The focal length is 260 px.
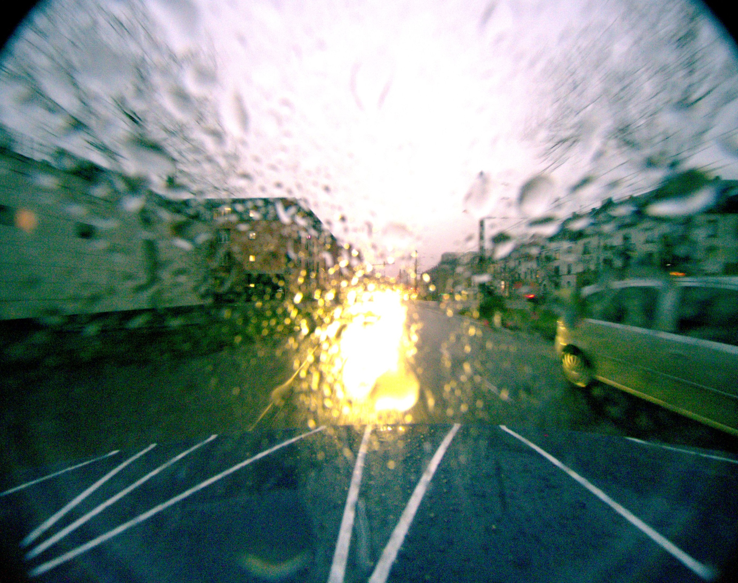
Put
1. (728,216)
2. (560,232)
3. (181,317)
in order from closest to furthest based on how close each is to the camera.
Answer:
(181,317) → (728,216) → (560,232)

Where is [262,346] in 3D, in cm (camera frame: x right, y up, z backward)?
(-309, -151, -745)

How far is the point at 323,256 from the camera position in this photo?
52.1 m

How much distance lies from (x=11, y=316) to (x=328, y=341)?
10150mm

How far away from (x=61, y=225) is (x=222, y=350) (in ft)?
30.2

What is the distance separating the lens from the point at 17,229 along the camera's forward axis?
27.7 feet

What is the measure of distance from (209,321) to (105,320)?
389cm

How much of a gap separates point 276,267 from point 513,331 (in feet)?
106

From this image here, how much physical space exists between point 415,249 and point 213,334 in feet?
114

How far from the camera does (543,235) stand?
67552 millimetres

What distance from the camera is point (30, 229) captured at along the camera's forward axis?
8.78m

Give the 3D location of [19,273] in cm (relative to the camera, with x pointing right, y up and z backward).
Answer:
(-1154, 69, -852)

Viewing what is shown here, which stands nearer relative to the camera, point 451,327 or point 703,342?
point 703,342

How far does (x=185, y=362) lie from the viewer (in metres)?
5.61

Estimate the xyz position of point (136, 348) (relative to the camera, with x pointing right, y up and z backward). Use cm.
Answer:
(-536, -124, -594)

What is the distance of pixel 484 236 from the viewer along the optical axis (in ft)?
50.3

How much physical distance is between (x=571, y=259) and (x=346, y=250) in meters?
46.6

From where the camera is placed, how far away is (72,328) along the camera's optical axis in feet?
31.9

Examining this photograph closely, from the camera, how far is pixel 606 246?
44.5 meters

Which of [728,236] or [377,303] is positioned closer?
[377,303]

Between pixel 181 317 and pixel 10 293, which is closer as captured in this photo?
pixel 10 293

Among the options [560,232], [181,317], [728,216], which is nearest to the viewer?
[181,317]

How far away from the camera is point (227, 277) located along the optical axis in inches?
1435
